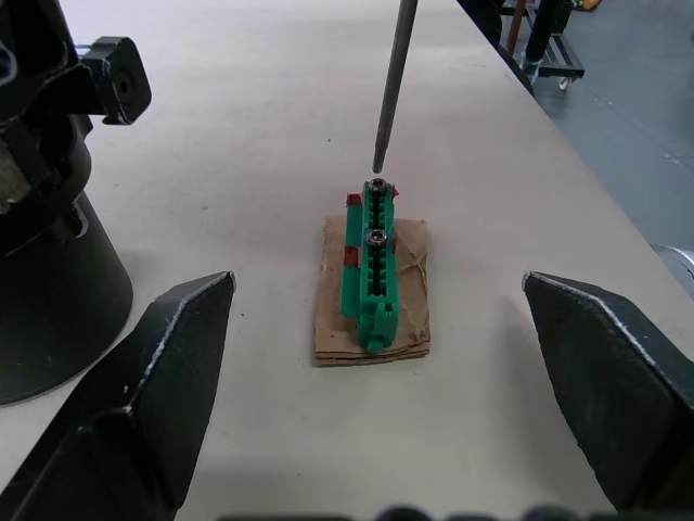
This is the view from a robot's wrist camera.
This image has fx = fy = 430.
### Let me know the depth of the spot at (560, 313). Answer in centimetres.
Approximately 8.6 cm

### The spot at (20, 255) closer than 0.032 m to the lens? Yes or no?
No

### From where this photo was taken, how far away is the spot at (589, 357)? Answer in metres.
Approximately 0.075 m

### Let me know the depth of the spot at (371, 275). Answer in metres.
Approximately 0.101 m

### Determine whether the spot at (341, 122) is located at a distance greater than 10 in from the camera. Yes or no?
No

